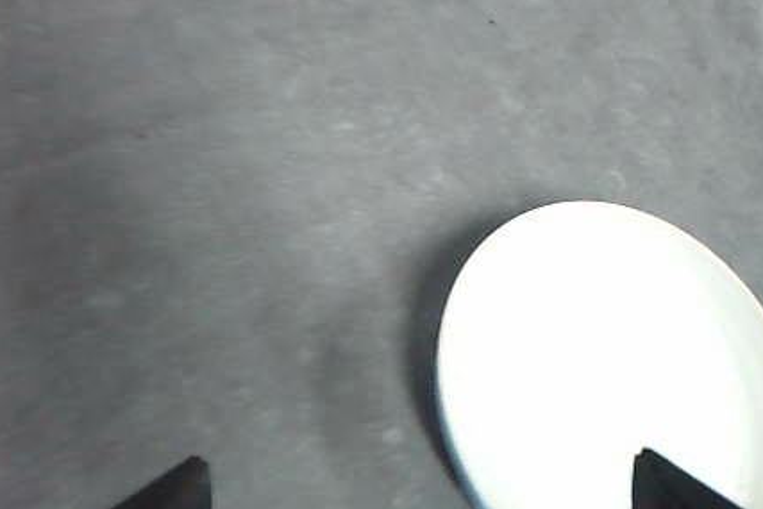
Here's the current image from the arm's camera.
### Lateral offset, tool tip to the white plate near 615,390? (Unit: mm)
98 to the right

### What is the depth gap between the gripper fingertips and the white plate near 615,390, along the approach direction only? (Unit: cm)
27.1

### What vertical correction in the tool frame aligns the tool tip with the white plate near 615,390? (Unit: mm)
130 down

